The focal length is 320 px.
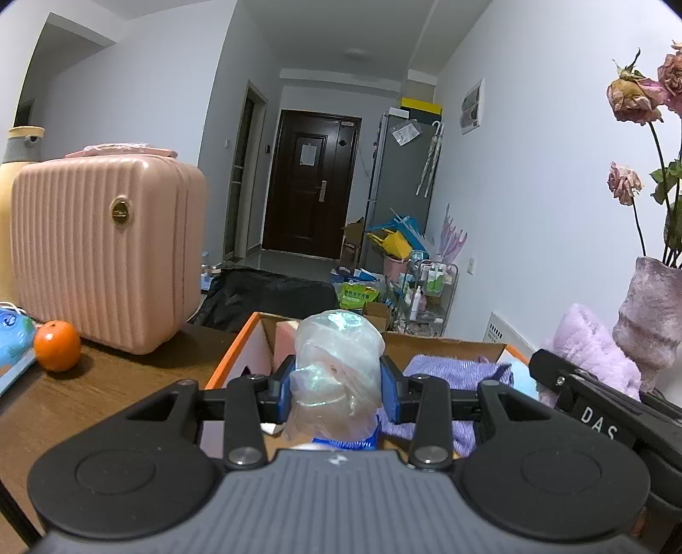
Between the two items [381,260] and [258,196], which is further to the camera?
[258,196]

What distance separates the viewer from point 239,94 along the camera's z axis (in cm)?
268.0

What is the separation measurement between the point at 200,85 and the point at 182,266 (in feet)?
8.37

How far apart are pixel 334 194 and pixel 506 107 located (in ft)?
10.94

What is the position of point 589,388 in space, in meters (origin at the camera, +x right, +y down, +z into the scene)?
(0.118, 0.048, 0.110)

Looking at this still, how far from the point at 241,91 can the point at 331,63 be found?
58.70 inches

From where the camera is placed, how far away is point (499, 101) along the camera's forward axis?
4.525ft

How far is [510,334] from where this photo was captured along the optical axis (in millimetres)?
1121

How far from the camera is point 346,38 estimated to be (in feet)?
8.76

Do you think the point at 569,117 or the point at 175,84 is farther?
the point at 175,84

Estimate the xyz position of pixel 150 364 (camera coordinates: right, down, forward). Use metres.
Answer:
(-0.225, 0.095, 0.325)

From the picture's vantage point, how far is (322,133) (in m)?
4.23

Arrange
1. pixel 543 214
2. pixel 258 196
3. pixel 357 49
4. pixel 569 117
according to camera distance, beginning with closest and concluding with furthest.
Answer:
pixel 569 117 → pixel 543 214 → pixel 357 49 → pixel 258 196

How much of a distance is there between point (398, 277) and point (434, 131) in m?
1.41

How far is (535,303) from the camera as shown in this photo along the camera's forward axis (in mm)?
1013

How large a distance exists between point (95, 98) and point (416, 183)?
3.32 meters

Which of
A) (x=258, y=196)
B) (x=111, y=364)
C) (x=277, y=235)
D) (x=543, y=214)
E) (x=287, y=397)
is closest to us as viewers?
(x=287, y=397)

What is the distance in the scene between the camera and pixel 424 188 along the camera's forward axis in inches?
107.46

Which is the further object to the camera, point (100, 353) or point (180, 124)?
point (180, 124)

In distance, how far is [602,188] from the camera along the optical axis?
0.67 meters

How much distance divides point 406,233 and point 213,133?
1844 mm

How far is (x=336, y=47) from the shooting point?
9.615 feet

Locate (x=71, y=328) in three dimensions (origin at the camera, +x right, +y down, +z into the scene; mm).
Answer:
(-306, 50, 267)
